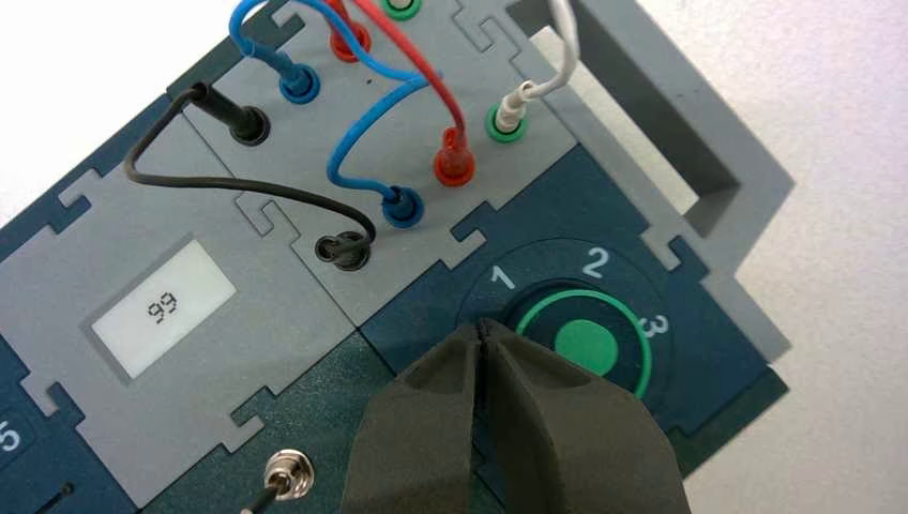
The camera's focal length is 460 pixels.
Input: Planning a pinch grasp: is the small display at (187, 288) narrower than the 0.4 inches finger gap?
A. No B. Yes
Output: A
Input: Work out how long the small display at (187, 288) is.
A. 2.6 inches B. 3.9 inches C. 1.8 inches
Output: C
